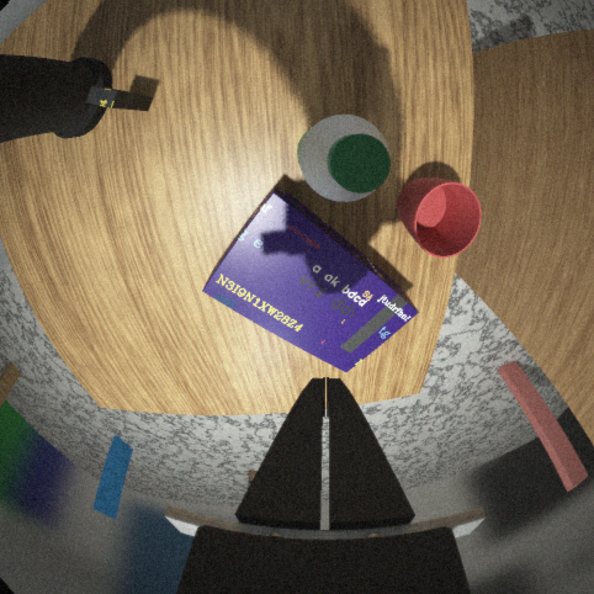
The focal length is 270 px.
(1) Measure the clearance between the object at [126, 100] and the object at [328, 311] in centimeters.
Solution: 15.3
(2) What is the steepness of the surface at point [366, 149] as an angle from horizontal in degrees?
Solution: 0
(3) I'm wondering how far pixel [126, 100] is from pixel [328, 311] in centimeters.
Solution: 27.2
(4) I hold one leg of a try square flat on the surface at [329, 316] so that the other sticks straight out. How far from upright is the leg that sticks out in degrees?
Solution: 0
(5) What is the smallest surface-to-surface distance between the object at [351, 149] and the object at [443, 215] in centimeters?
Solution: 4.9
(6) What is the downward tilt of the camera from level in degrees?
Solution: 57
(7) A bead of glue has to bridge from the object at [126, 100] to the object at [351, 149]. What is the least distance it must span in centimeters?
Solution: 15.3
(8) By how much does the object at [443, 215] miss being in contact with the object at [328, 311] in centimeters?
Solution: 4.9
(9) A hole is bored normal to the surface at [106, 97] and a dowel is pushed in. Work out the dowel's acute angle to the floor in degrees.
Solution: 89
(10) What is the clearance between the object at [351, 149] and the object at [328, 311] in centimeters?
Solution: 2.5
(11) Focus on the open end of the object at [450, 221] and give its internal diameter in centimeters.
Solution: 6.8
